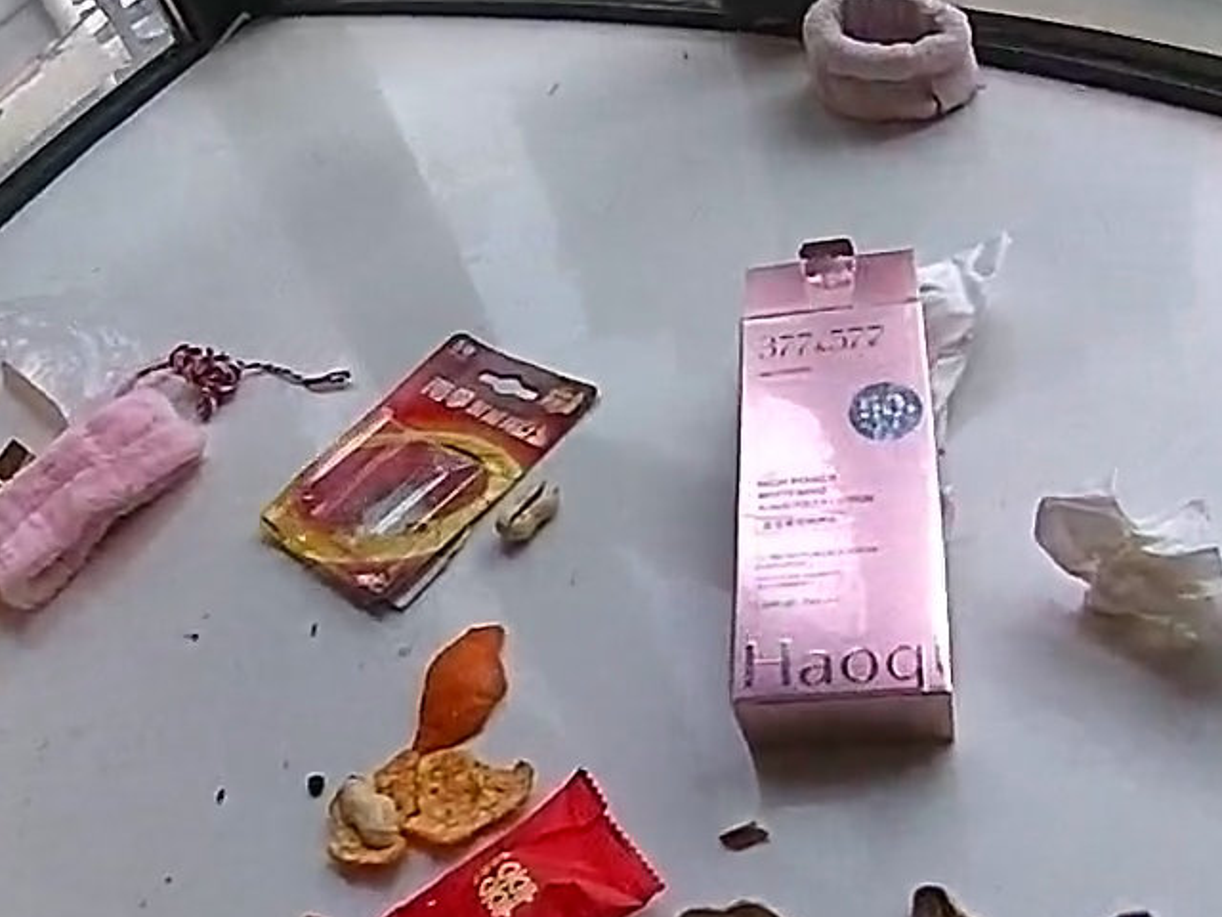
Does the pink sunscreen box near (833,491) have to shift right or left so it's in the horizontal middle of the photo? left
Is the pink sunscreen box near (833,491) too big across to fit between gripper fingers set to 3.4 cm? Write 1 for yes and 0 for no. 1
